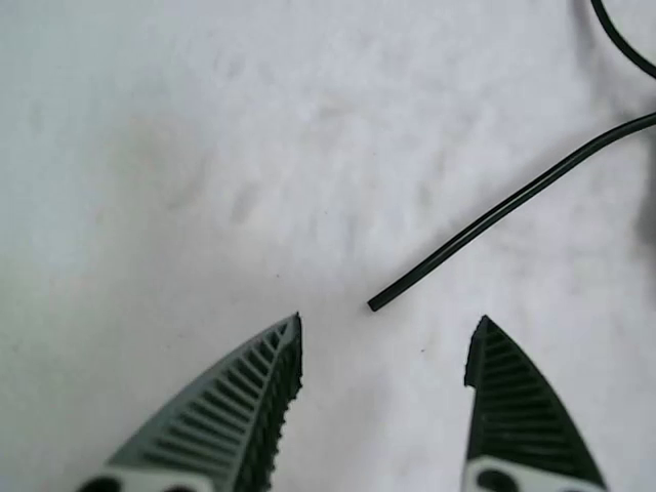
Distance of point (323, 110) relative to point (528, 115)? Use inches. I get 2.5 in.
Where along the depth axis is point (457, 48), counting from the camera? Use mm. Roughly 150 mm.
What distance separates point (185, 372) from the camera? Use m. The camera is 0.149 m from point (185, 372).
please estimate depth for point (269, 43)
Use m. Depth: 0.159 m.
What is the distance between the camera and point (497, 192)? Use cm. 14.3 cm from the camera.
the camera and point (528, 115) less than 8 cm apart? No.
